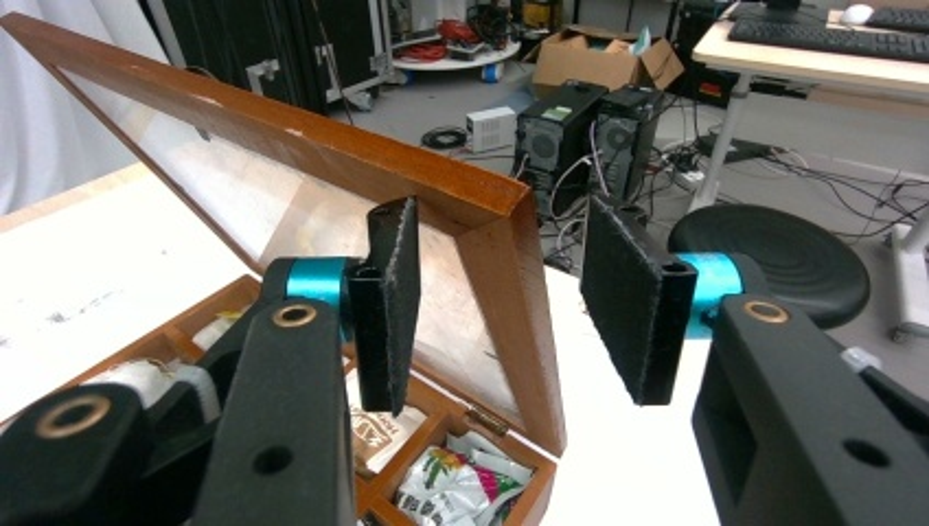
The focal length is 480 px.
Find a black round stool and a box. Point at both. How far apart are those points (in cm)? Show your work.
Black round stool: pixel (813, 270), depth ≈ 76.5 cm
Box: pixel (586, 53), depth ≈ 231.1 cm
Offset across the image ≈ 103.8 cm
Depth offset = 231.1 - 76.5 = 154.6 cm
Straight-line distance = √(offset across the image² + depth offset²) = √(103.8² + 154.6²) = 186.2 cm
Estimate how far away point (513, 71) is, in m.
2.97
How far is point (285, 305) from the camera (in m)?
0.07
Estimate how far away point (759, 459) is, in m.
0.06
